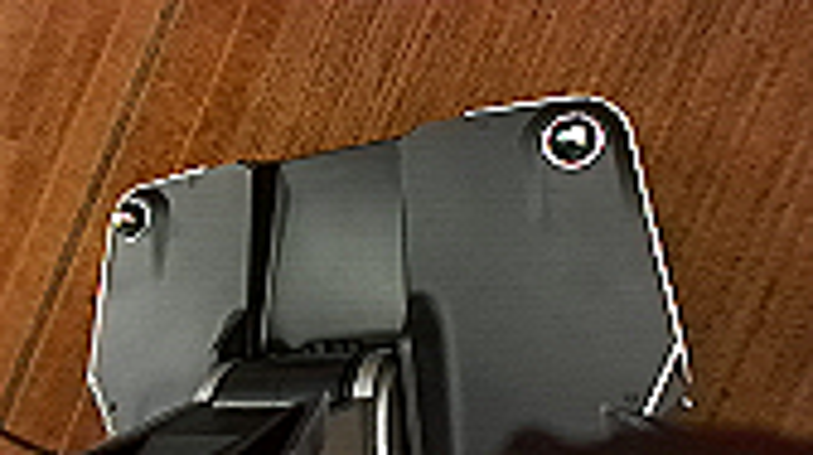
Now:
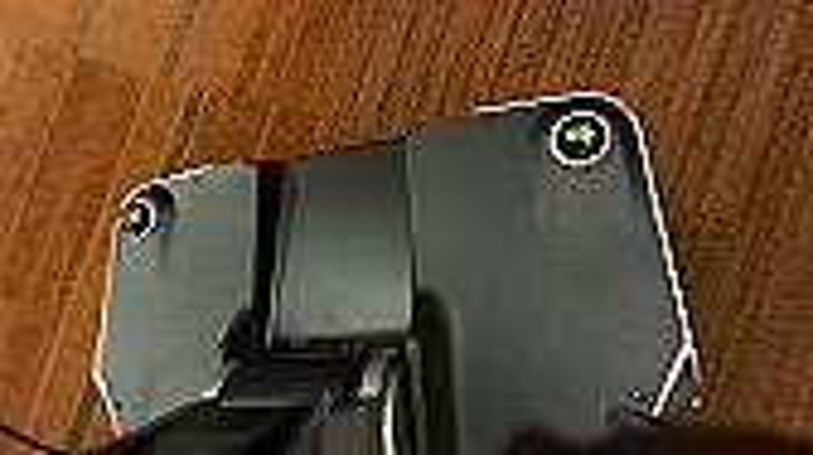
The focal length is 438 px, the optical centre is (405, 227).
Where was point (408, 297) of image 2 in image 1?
[402, 298]
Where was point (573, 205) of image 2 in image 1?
[565, 206]
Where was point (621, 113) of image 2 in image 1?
[611, 113]
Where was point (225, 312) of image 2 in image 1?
[220, 312]
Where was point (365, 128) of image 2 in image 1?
[360, 129]
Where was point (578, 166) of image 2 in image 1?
[569, 167]
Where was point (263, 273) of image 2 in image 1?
[258, 274]
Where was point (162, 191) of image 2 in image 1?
[156, 191]
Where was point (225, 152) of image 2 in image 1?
[219, 153]
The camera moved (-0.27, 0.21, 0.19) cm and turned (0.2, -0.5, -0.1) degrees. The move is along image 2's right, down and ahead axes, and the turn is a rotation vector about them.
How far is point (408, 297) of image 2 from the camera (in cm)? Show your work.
In image 1: (402, 298)
Lens distortion: small
With the camera's turn undone = (402, 298) rotated by (-0.2, 0.5, 0.1) degrees = (406, 300)
Disparity in y = 300 − 297 = 3 px, too small to triangulate
Estimated depth ≈ 45.5 cm
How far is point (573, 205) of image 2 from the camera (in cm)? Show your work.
In image 1: (565, 206)
Lens distortion: small
With the camera's turn undone = (565, 206) rotated by (-0.2, 0.5, 0.1) degrees = (569, 208)
Disparity in x = 569 − 573 = -4 px, too small to triangulate
Estimated depth ≈ 41.0 cm
